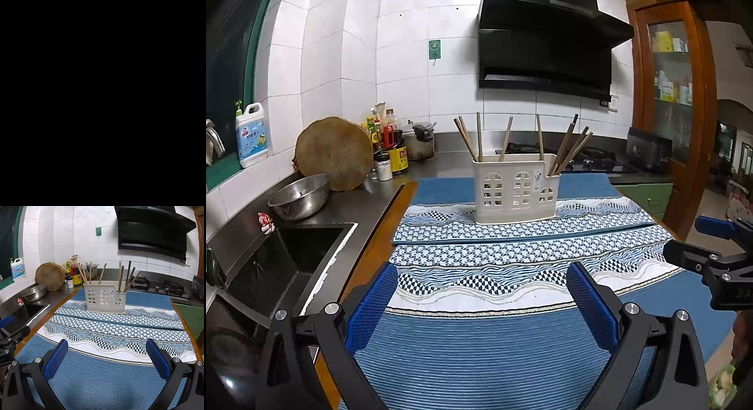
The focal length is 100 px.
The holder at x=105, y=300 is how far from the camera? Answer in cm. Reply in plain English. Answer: I'd say 43.8 centimeters.
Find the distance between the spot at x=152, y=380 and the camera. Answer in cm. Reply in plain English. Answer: Roughly 18.1 centimeters.
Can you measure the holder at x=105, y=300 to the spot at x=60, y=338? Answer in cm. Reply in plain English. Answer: Roughly 25.2 centimeters in a straight line.
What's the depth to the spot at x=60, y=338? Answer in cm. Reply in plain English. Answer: It's 34.4 centimeters away.
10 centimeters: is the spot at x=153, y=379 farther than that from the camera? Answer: Yes.
